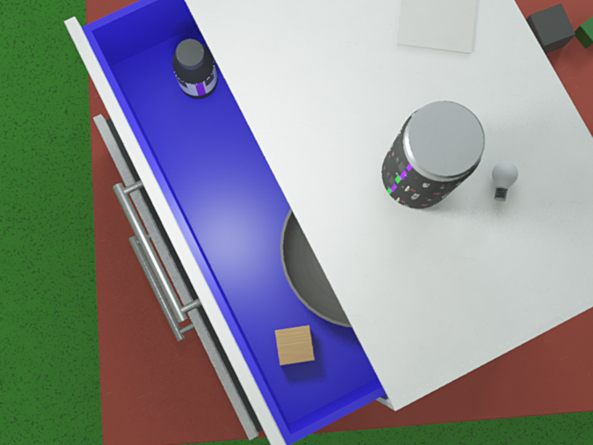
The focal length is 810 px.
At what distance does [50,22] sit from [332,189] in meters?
1.554

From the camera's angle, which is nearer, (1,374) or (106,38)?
(106,38)

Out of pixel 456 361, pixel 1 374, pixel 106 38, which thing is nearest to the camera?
pixel 456 361

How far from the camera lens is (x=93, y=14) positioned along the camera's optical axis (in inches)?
51.09

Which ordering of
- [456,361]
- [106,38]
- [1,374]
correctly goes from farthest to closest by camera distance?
[1,374]
[106,38]
[456,361]

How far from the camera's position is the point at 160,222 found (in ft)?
3.706

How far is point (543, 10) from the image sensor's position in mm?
1258

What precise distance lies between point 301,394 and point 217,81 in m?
0.379

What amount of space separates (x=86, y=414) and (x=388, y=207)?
1.400 m

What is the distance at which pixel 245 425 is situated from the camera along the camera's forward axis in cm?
106.6

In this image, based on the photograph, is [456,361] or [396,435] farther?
[396,435]

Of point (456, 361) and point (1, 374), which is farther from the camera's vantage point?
point (1, 374)

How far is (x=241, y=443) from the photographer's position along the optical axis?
6.462 ft

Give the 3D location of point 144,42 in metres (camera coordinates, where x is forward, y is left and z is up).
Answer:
(0.951, 0.178, 0.210)

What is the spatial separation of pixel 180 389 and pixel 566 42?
2.640 feet

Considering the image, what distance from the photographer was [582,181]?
2.657ft

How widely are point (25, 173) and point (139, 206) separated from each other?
1065 millimetres

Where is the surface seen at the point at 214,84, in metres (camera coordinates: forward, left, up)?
(0.949, 0.096, 0.161)

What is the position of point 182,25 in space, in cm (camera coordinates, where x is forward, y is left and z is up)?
(95.5, 13.4, 23.2)

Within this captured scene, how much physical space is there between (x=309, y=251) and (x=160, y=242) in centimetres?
26.1

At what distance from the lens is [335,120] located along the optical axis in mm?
813

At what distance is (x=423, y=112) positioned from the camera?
26.36 inches

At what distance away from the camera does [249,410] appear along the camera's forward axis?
1.095m
